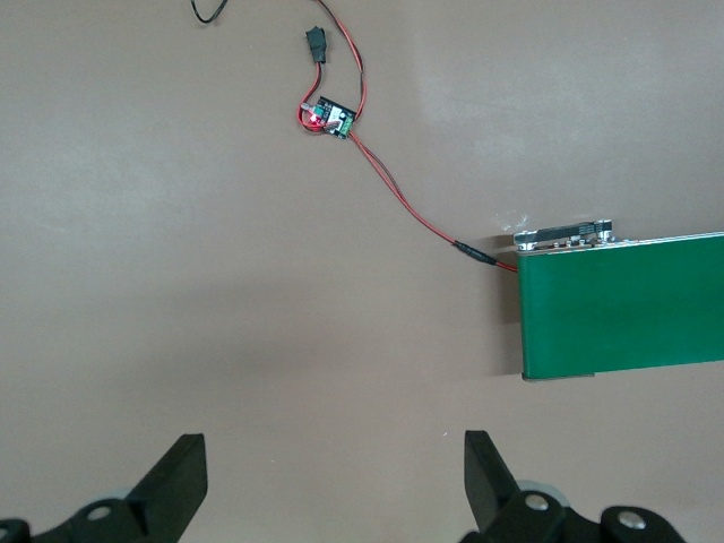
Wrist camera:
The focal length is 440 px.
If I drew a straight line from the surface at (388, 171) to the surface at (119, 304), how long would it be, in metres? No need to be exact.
About 0.40 m.
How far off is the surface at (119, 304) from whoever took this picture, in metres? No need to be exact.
About 0.59 m.
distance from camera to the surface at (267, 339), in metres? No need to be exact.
About 0.60 m.
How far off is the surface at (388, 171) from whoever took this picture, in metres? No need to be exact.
About 0.55 m.
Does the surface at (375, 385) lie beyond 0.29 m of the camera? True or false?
True.
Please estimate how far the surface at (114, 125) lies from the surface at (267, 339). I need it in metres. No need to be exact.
About 0.34 m.
